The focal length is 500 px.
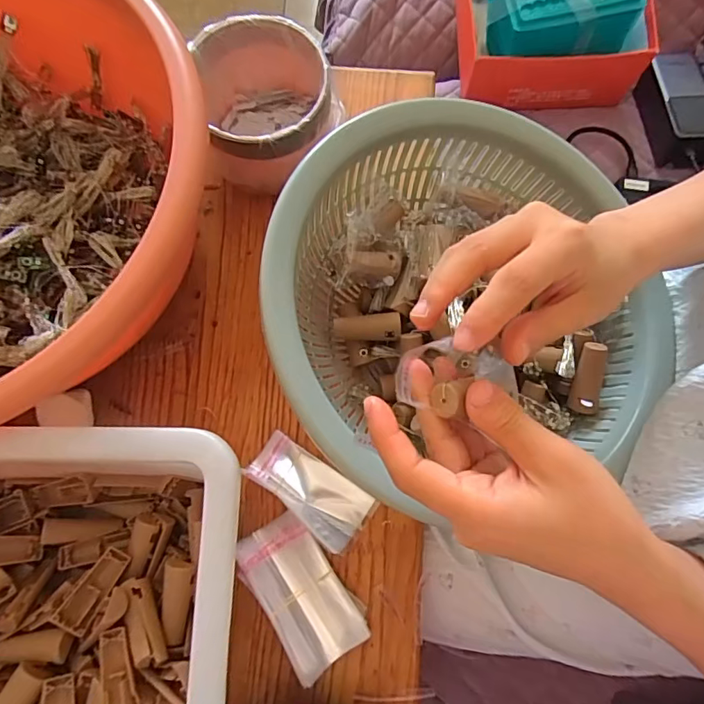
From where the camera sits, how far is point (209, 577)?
0.916 feet

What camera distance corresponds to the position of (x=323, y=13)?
0.672 meters

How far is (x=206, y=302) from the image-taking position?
0.437 m

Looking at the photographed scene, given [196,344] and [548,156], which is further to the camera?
[196,344]

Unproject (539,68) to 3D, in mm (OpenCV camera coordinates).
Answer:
(198, -299, 501)

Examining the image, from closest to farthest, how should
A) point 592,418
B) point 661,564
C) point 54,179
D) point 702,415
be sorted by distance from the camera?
1. point 661,564
2. point 702,415
3. point 592,418
4. point 54,179

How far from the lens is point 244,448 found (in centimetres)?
40.7

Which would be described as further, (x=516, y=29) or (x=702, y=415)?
(x=516, y=29)

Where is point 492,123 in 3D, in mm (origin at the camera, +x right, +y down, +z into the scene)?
(102, -166, 349)

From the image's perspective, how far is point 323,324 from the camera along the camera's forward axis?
0.379m

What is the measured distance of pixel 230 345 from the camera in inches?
16.81

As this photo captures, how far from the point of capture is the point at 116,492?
1.221 ft

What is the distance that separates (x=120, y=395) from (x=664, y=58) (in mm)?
657

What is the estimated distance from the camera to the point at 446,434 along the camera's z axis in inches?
8.88

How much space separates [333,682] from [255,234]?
1.186ft

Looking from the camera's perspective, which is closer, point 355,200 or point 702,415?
point 702,415

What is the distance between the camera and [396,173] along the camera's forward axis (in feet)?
1.228

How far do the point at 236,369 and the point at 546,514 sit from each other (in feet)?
0.944

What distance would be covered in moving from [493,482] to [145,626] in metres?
0.243

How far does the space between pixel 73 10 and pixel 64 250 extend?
0.588 ft

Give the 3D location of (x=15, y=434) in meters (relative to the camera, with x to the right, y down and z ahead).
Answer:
(-0.186, 0.045, 0.293)

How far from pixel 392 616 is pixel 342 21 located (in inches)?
27.12

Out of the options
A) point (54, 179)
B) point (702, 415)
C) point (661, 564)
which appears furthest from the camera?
point (54, 179)
